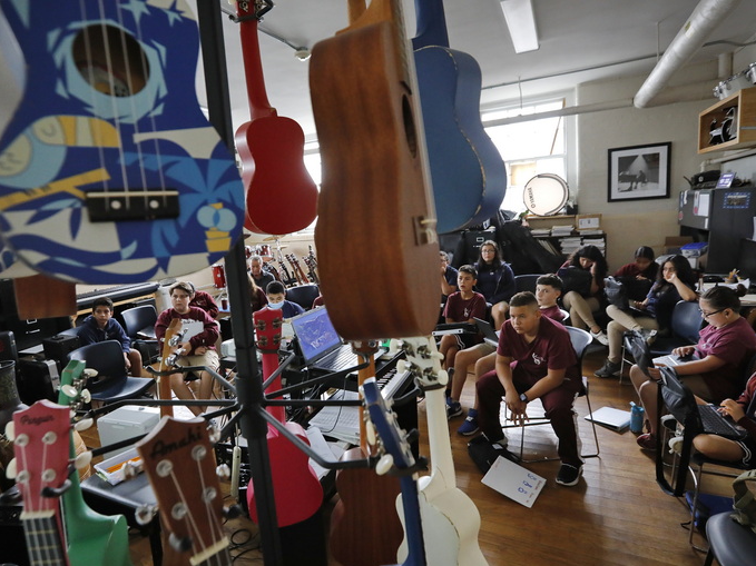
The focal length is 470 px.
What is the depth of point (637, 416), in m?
3.31
